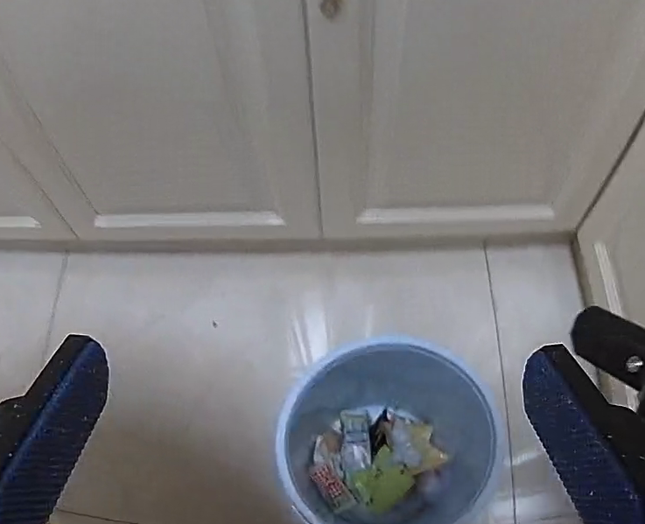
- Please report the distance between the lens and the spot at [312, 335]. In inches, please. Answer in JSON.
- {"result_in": 37.4}
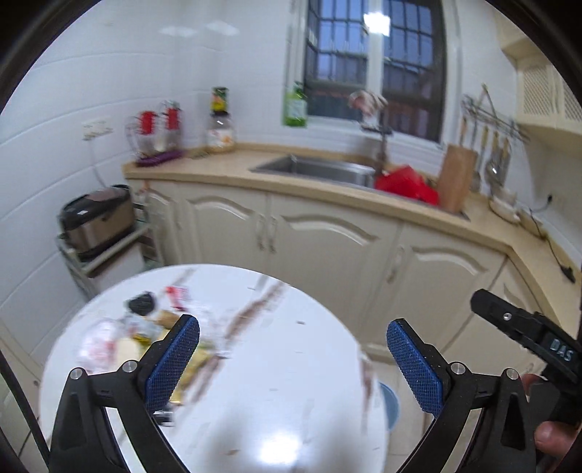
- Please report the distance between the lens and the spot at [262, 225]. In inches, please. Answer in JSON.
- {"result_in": 34.5}
